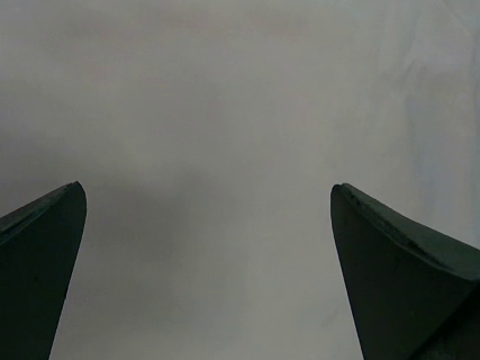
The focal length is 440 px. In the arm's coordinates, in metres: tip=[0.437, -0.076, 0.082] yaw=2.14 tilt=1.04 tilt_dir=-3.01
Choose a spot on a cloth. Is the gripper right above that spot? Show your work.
Cloth: pixel (211, 45)
Going straight down, the gripper lands at: (132, 179)
Error right in the image ≈ 0.041 m
Error up in the image ≈ 0.066 m
Image right, in the arm's axes = (cos(yaw), sin(yaw)) = (cos(2.14), sin(2.14)) = (-0.539, 0.842)
Image up, in the arm's axes = (-sin(yaw), cos(yaw)) = (-0.842, -0.539)
Move = error right × image right + error up × image up = 0.041 × (-0.539, 0.842) + 0.066 × (-0.842, -0.539) = (-0.078, -0.001) m
Goal = tip + move = (0.437, -0.076) + (-0.078, -0.001) = (0.359, -0.077) m
Distance to move = √((-0.078)² + (-0.001)²) = 0.078 m
Lined up (within 0.02 m)? 0.078 ≥ 0.02, so no
